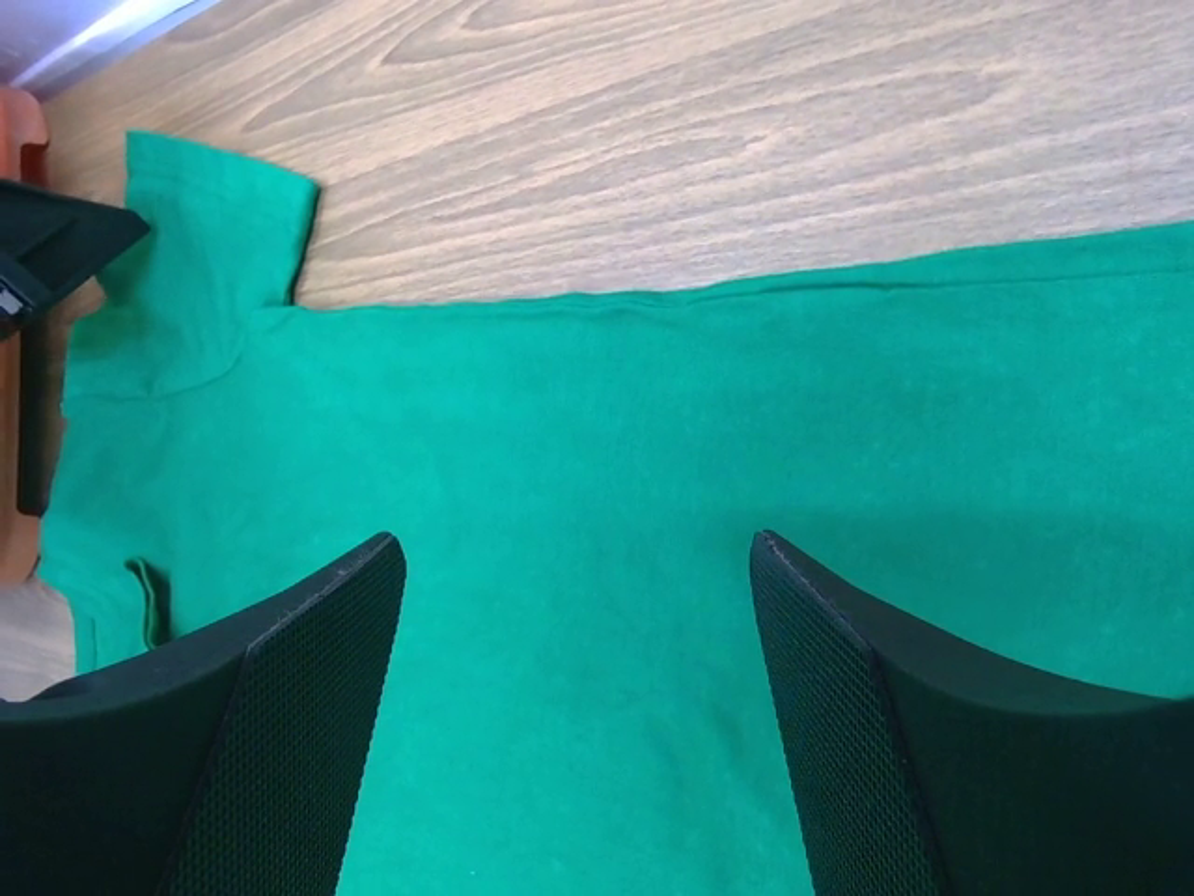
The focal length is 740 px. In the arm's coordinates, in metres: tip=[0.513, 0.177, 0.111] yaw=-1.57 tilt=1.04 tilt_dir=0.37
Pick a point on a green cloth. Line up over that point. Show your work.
Green cloth: pixel (963, 424)
Spot straight below the gripper: (736, 529)
Gap right in the image ≈ 0.065 m
Gap up in the image ≈ 0.028 m
Image right, in the arm's axes = (cos(yaw), sin(yaw)) = (cos(-1.57), sin(-1.57)) = (0.001, -1.000)
Image up, in the arm's axes = (-sin(yaw), cos(yaw)) = (1.000, 0.001)
Move = gap right × image right + gap up × image up = 0.065 × (0.001, -1.000) + 0.028 × (1.000, 0.001) = (0.028, -0.065) m
New position = tip + move = (0.513, 0.177) + (0.028, -0.065) = (0.541, 0.112) m
Distance to move = √(0.028² + (-0.065)²) = 0.071 m
Lined up to begin with (within 0.02 m)? 0.071 ≥ 0.02, so no
